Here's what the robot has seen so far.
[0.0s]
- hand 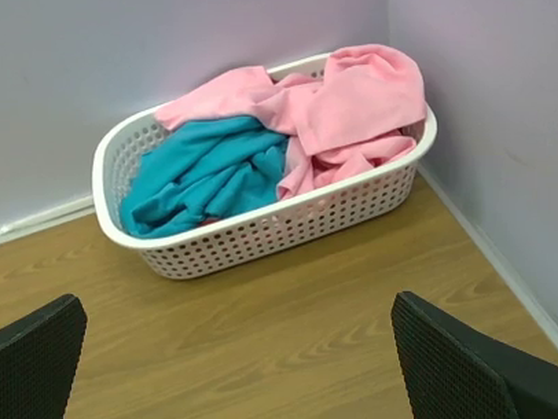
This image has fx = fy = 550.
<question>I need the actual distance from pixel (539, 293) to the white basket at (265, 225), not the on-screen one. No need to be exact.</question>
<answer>About 27 cm</answer>
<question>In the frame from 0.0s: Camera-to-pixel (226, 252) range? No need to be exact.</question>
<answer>About 54 cm</answer>
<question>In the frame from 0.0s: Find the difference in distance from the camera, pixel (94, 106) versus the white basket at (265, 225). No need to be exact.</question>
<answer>About 12 cm</answer>
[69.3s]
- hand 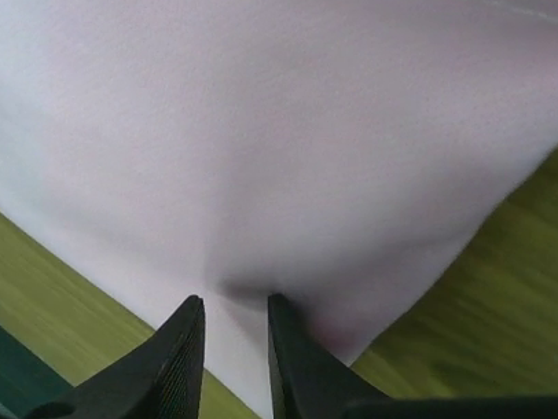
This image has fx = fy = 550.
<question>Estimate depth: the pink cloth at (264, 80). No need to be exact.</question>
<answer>About 11 cm</answer>
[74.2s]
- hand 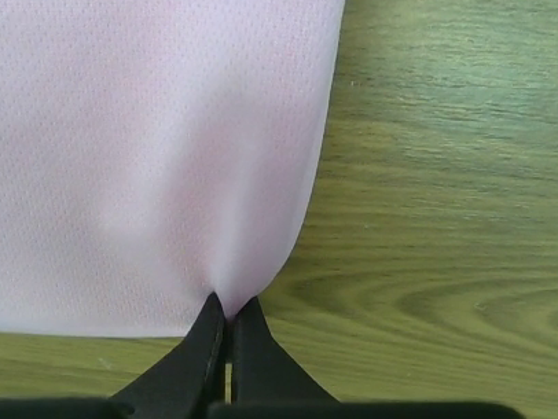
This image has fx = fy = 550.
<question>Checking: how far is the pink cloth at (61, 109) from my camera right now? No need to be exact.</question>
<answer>About 12 cm</answer>
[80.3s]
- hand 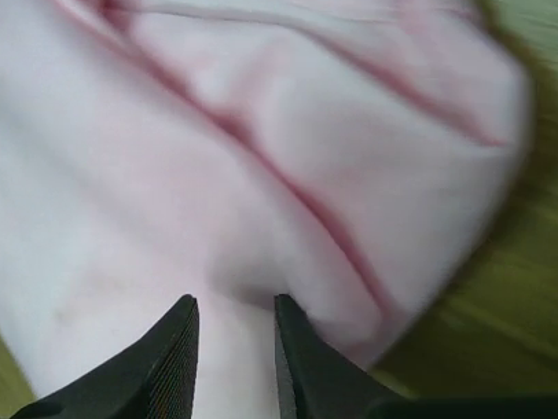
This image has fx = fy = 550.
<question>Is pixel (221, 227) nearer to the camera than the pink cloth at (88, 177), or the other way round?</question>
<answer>Pixel (221, 227)</answer>
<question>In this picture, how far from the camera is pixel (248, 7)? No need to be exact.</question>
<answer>About 14 cm</answer>
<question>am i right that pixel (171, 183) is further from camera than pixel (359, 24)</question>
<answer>Yes</answer>
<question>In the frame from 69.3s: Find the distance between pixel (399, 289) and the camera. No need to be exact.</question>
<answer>About 12 cm</answer>
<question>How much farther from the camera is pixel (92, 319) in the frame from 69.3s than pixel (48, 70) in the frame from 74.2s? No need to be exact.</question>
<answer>12 cm</answer>
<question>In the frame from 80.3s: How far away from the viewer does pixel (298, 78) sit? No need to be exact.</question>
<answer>About 13 cm</answer>
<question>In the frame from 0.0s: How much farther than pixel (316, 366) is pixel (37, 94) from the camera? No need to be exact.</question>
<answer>About 14 cm</answer>
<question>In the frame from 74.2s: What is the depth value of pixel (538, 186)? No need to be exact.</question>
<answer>About 13 cm</answer>
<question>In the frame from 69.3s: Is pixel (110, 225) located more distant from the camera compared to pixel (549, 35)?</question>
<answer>Yes</answer>
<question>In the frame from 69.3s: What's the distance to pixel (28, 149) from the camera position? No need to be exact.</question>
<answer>About 17 cm</answer>
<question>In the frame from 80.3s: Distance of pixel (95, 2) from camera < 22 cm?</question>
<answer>Yes</answer>
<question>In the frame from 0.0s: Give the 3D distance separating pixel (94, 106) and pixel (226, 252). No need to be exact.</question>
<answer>About 26 cm</answer>
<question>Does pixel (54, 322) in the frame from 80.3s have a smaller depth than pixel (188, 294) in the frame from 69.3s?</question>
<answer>No</answer>
